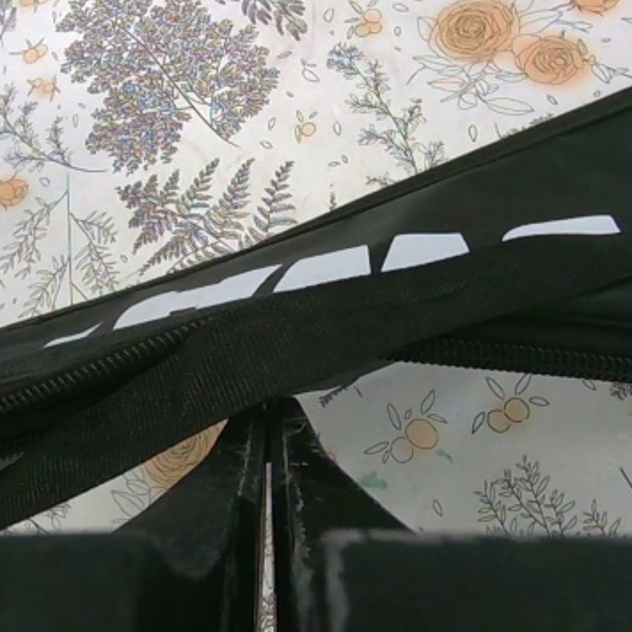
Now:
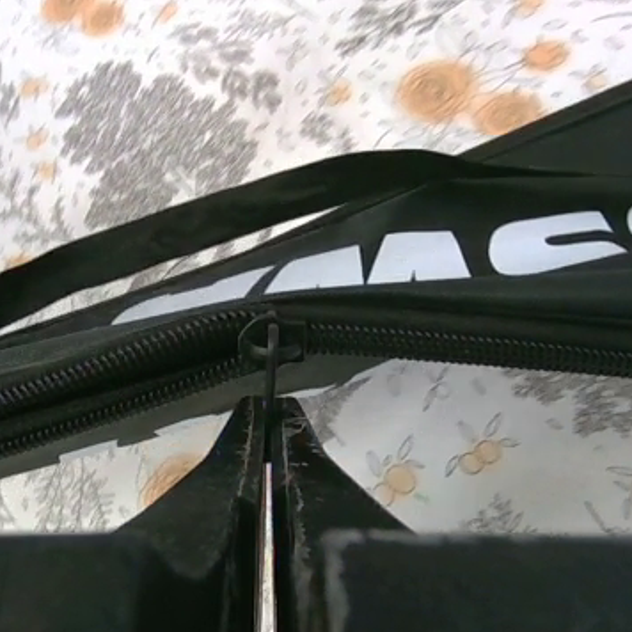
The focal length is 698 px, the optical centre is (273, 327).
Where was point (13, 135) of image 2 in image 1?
[8, 48]
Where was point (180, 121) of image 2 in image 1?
[195, 44]
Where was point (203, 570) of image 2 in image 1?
on the gripper
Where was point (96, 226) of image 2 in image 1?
[98, 150]
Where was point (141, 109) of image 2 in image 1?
[152, 28]
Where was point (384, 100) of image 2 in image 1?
[419, 34]
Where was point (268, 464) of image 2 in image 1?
on the gripper
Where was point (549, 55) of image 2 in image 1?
out of view
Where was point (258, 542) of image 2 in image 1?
on the gripper
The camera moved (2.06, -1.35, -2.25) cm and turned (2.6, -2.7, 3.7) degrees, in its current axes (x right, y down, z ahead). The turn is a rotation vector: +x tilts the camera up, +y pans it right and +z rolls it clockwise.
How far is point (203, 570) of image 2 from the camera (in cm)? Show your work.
Same point in image 1: it moves with the camera, so can't triangulate
Depth by eye ≈ 4.1 cm
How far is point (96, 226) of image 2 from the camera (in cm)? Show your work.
Same point in image 1: (98, 150)
Lens distortion: small
With the camera's turn undone = (98, 150) rotated by (-2.6, 2.7, -3.7) degrees = (124, 195)
Parallax in y = 195 − 226 = -31 px
Pixels from centre = 195 − 327 = -132 px
Depth = (focal length × move down − pixels from centre × move ahead) / parallax = (698 × (-1.35) − (-132) × (-2.25)) / (-31) = (-942.3 − 297) / (-31) = -1239.3 / (-31) = 40.0 cm
